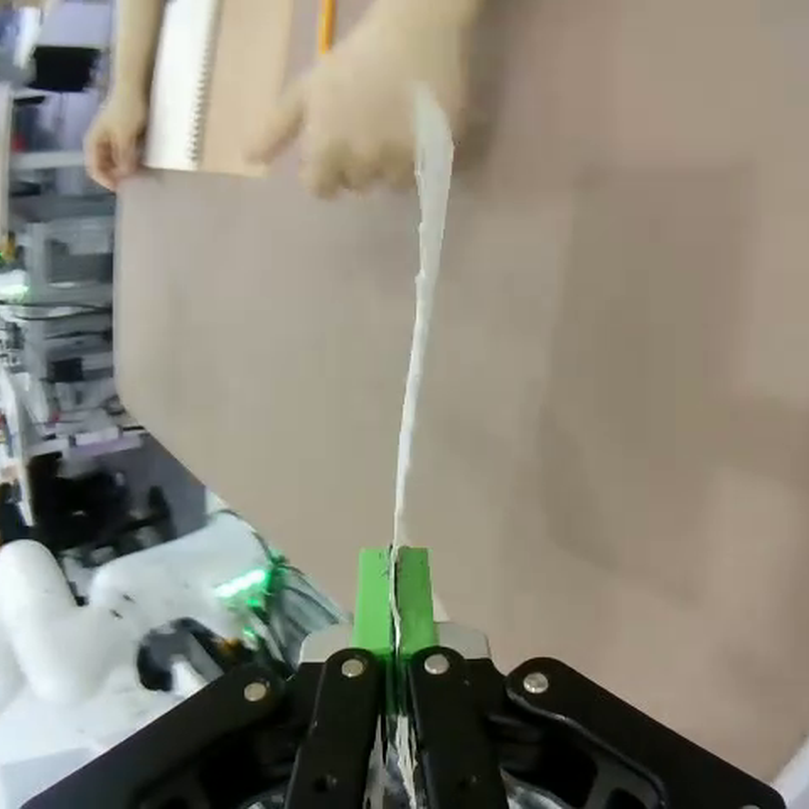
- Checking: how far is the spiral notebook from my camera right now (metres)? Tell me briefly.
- About 0.511 metres from the camera.
